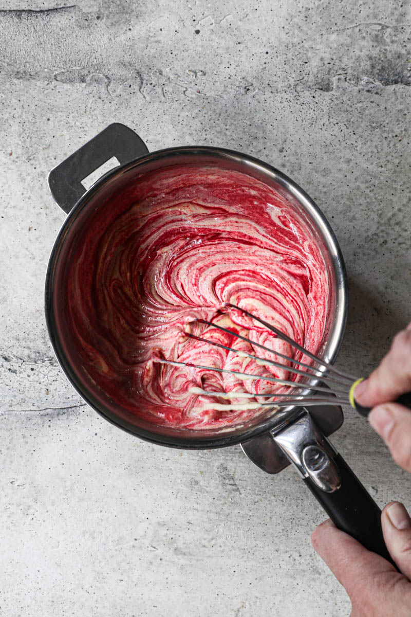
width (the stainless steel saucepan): 19 cm.
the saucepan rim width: 20 cm.
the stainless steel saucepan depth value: 40 cm.
